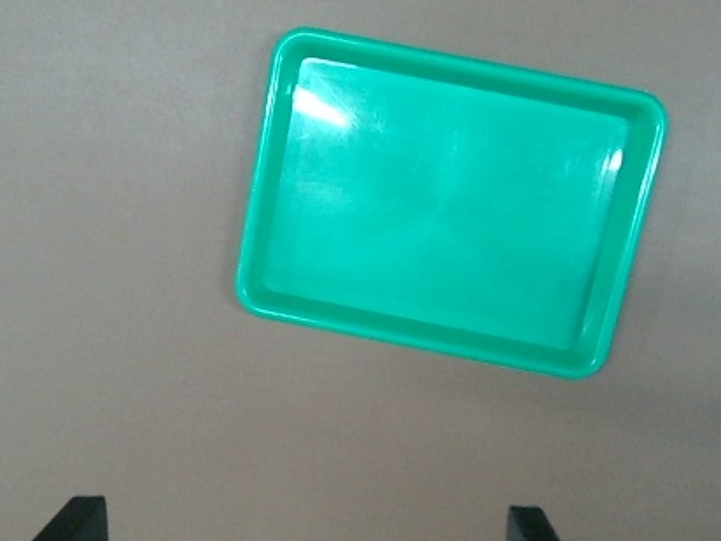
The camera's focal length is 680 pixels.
**Question:** From the camera's point of view, is pixel (76,251) more than 32 cm away? Return a boolean.
**Answer:** true

**Question:** If I drew a straight line from pixel (209,20) to the green tray at (448,202), how long would it be? Answer in cm. Roughly is fine. Digits only.
**Answer:** 26

**Question:** Could you estimate how far pixel (209,20) is from the camera? Answer in cm. Roughly is fine. Digits only.
**Answer:** 59

**Question:** What's the distance from my viewpoint to pixel (144,34)? Answer in cm. Roughly is fine. Digits only.
**Answer:** 60

